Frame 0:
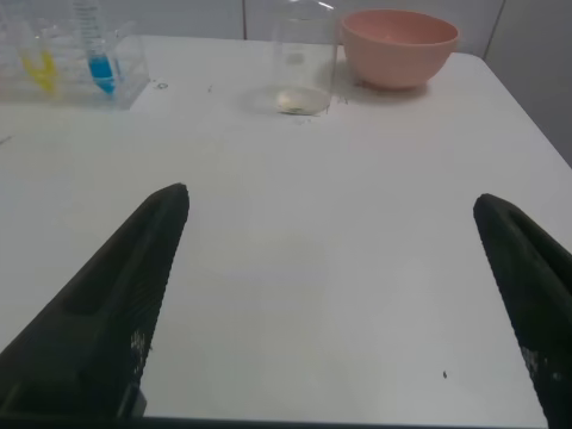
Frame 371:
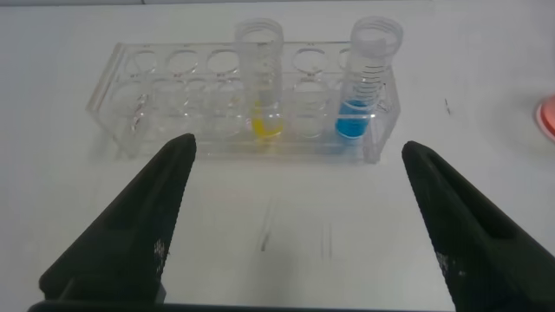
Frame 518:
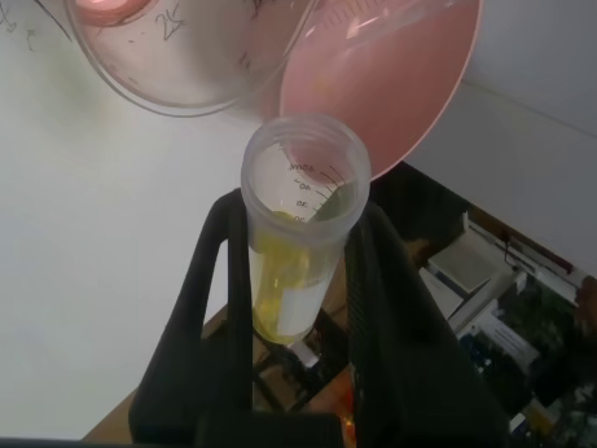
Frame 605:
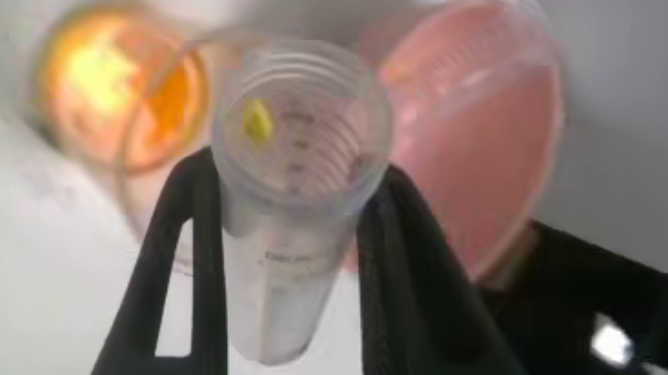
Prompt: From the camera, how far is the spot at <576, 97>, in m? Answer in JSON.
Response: {"result_m": 0.470}

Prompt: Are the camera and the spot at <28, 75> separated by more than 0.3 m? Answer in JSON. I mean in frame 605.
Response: {"result": false}

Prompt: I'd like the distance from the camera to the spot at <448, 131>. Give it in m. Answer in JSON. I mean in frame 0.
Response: {"result_m": 0.438}

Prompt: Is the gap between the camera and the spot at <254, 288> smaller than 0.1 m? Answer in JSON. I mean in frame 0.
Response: {"result": false}

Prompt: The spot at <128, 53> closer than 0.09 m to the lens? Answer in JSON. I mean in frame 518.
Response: {"result": false}

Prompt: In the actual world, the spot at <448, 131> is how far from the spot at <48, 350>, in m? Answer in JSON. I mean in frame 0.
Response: {"result_m": 0.451}

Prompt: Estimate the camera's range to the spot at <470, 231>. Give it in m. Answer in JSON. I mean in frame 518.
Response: {"result_m": 2.393}

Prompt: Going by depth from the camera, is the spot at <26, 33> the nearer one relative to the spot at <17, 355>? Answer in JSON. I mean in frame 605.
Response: {"result": true}

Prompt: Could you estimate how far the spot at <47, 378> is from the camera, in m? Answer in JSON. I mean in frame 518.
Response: {"result_m": 0.312}

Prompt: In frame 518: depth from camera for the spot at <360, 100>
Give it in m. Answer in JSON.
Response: {"result_m": 0.309}

